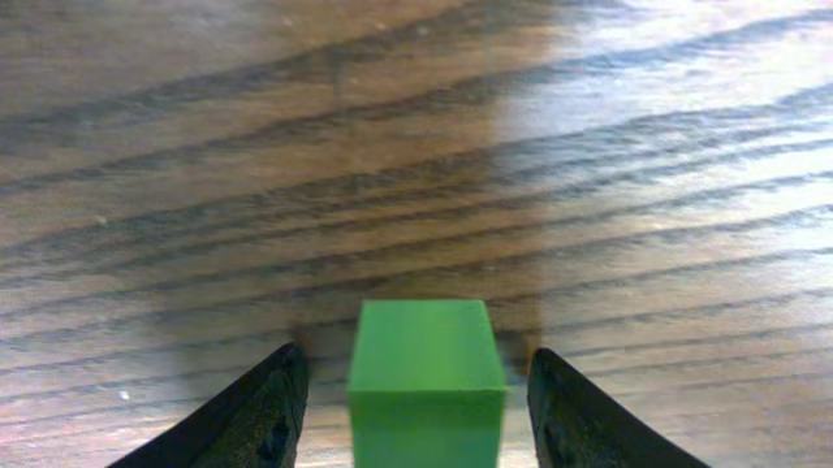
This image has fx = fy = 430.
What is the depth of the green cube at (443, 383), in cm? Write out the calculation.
Real size ~ 2.6 cm
Edges: (349, 383), (505, 383)
Apparent size = 505 - 349 = 156 px
Depth = focal length * real size / apparent size = 430 * 2.6 / 156 = 7.2 cm
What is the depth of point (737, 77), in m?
0.074
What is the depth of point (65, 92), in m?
0.073
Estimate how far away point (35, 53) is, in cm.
7.1
